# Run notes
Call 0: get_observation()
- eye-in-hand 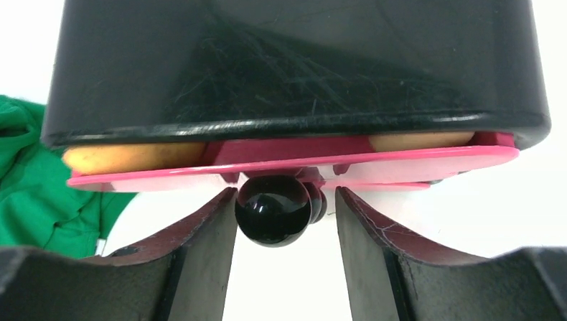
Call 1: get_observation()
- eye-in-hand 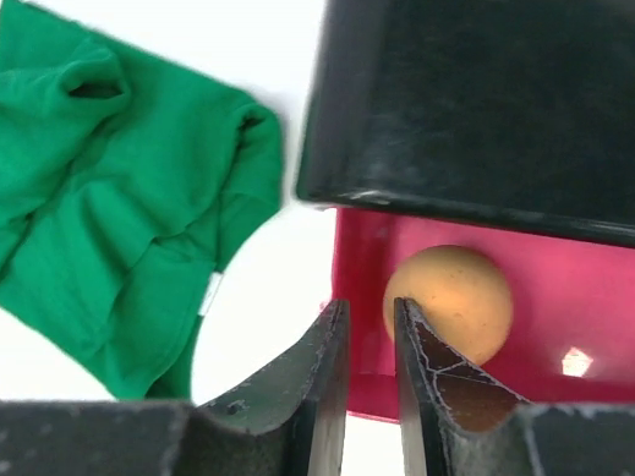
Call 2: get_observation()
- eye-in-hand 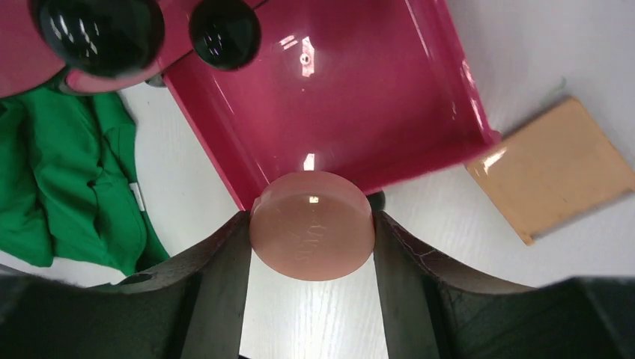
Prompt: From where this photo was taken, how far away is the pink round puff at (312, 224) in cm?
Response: approx. 13.4 cm

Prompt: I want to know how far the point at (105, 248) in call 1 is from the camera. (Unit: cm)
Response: approx. 37.0 cm

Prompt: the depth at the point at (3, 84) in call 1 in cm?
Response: approx. 33.9 cm

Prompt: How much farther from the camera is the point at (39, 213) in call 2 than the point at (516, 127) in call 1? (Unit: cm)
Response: 24.4 cm

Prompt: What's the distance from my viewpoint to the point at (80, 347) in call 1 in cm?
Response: approx. 37.7 cm

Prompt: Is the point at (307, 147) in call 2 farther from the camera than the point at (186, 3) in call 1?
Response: no

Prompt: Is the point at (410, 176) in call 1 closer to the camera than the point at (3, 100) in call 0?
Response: yes

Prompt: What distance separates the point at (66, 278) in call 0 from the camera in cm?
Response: approx. 4.1 cm

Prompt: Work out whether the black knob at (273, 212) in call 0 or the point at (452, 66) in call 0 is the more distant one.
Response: the black knob at (273, 212) in call 0

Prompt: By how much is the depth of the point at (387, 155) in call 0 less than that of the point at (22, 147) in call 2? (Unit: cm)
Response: 23.1 cm

